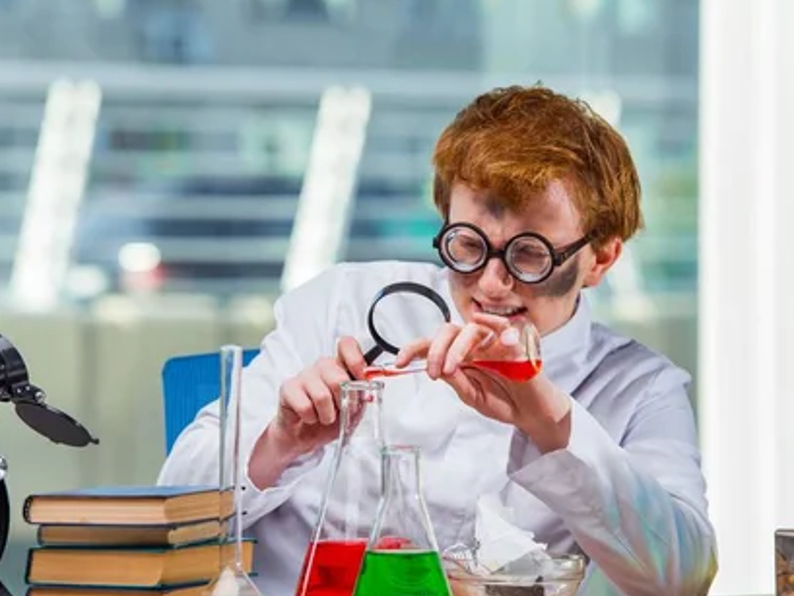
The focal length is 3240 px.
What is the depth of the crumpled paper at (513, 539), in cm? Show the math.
Edges: (492, 496), (492, 571)
Physical span ≈ 6.0 cm
Apparent span = 571 − 496 = 75 px
Depth = focal length × physical span ÷ apparent span = 3240 × 6.0 ÷ 75 = 259.2 cm
